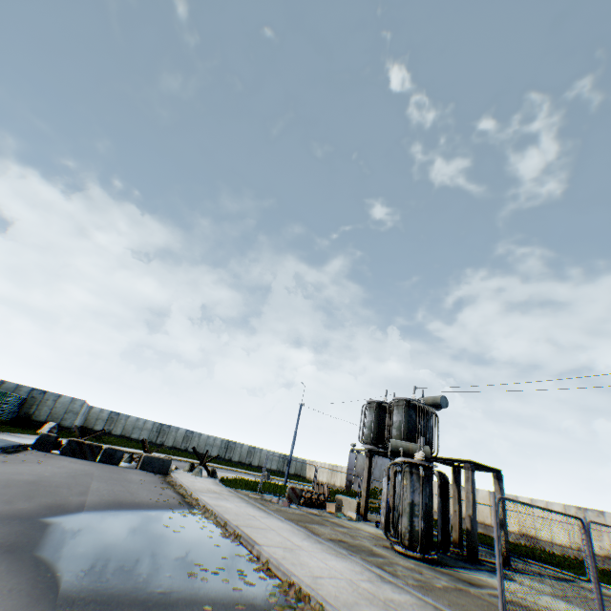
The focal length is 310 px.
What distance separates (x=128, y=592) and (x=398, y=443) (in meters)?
12.2

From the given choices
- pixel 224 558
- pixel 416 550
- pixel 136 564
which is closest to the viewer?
pixel 136 564

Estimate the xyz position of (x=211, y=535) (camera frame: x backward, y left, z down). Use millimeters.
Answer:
(-8172, 2515, 6142)

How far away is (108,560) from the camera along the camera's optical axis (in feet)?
17.1

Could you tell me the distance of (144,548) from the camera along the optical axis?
6.16 metres

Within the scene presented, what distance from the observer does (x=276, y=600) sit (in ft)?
17.1

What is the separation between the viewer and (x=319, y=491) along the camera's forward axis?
18.7m

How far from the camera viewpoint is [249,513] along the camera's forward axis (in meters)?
11.3

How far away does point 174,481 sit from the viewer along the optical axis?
52.6ft

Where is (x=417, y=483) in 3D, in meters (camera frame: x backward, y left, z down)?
(-11.06, -4.06, 6.45)

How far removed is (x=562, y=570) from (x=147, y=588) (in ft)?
61.6

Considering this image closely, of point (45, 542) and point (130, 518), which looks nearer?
point (45, 542)

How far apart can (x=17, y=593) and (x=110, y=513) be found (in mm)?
4922

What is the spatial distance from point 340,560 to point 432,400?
13.5 metres

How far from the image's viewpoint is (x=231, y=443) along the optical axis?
50969mm

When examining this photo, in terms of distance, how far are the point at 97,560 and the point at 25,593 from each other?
1.51 meters

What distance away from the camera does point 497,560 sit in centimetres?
565

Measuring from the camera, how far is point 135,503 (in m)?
9.67

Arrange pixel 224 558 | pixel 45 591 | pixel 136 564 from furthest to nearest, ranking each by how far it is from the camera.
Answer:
pixel 224 558, pixel 136 564, pixel 45 591

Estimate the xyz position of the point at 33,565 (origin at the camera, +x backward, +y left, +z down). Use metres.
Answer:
(-4.51, 4.01, 3.84)

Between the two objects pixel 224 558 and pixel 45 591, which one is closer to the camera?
pixel 45 591

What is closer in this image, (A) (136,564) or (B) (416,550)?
(A) (136,564)

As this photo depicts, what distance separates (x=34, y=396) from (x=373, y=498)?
3514 centimetres
